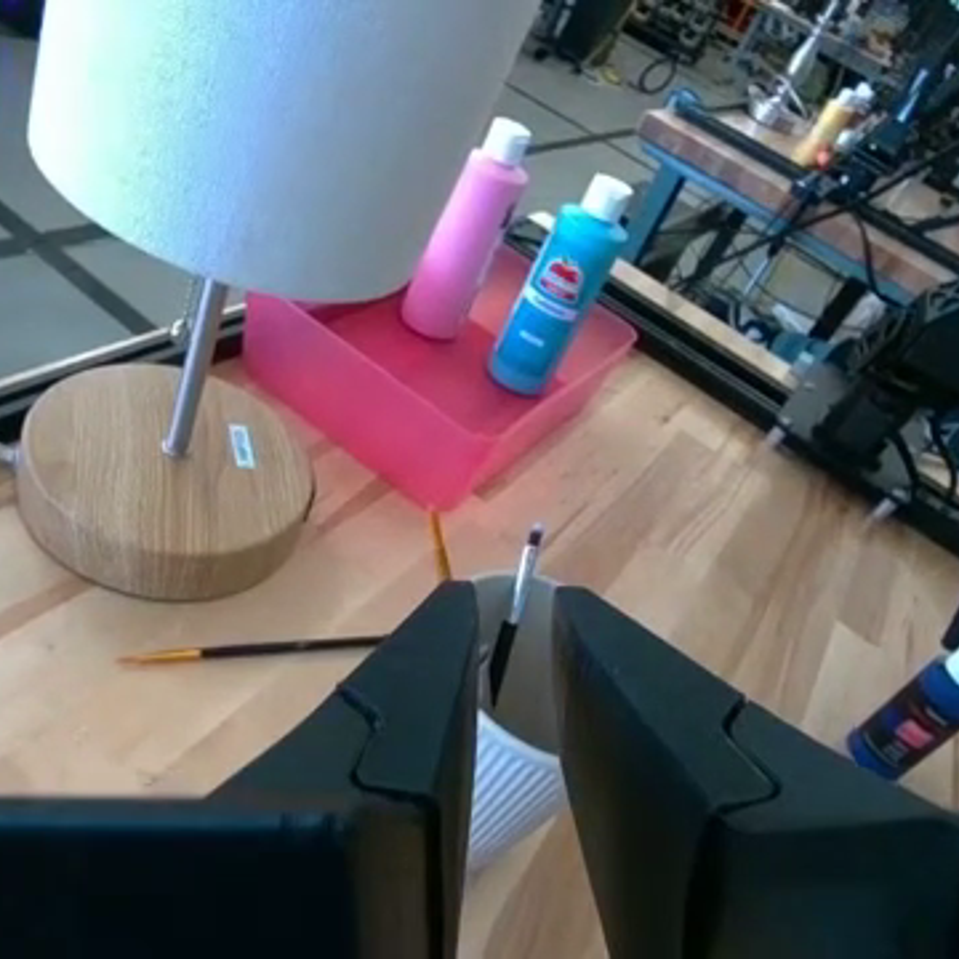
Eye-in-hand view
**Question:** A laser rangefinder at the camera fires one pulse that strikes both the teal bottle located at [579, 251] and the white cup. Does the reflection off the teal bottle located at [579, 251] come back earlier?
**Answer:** No

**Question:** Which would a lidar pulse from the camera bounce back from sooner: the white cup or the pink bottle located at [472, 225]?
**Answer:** The white cup

